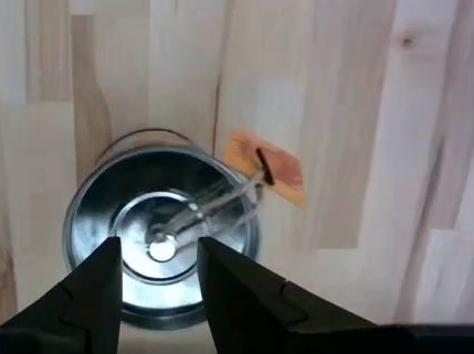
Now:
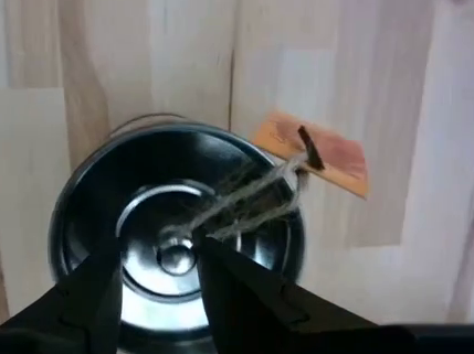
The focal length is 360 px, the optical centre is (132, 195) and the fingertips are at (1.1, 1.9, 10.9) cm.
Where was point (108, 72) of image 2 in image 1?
[112, 90]
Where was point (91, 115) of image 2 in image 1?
[96, 127]
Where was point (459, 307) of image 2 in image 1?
[405, 304]
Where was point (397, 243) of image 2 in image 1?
[354, 246]
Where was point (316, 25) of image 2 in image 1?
[289, 61]
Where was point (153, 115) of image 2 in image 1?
[149, 130]
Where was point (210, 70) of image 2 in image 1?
[199, 93]
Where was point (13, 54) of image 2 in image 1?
[31, 71]
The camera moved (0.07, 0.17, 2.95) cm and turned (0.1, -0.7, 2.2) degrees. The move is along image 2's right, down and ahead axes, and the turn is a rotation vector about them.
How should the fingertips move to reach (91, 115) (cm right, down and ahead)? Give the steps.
Same point in image 1: (96, 127)
Lens distortion: small
Without the rotation = (96, 127) rotated by (-0.1, 0.7, -2.2) degrees = (98, 129)
Shift in y = 129 − 115 = 14 px
Pixels from centre = 129 − 195 = -66 px
Depth = (focal length × move down − pixels from centre × move ahead) ÷ shift = (360 × 0.17 − (-66) × 2.95) ÷ 14 = (61.2 − (-194.7)) ÷ 14 = 255.9 ÷ 14 = 18.3 cm
Right of the camera = (x − centre x) × depth ÷ focal length = (91 − 132) × 18.3 ÷ 360 = -2.1 cm
Down from the camera = (y − centre y) × depth ÷ focal length = (115 − 195) × 18.3 ÷ 360 = -4.1 cm
From the fingertips = (right, down, depth) − fingertips = (-2.1, -4.1, 18.3) − (1.1, 1.9, 10.9) = (-3.2, -6.0, 7.4) cm
Between the fingers? no
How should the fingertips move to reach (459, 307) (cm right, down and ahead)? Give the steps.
Same point in image 1: (405, 304)
Lens distortion: small
Without the rotation = (405, 304) rotated by (-0.1, 0.7, -2.2) degrees = (416, 295)
Shift in x = 416 − 459 = -43 px
Pixels from centre = 416 − 132 = 284 px
Depth = (focal length × move right − pixels from centre × move ahead) ÷ shift = (360 × 0.07 − 284 × 2.95) ÷ (-43) = (25.2 − 837.8) ÷ (-43) = -812.6 ÷ (-43) = 18.9 cm
Right of the camera ≈ 17.4 cm
Down from the camera ≈ 6.0 cm
From the fingertips = (right, down, depth) − fingertips = (17.4, 6.0, 18.9) − (1.1, 1.9, 10.9) = (16.3, 4.1, 8.0) cm
Between the fingers? no
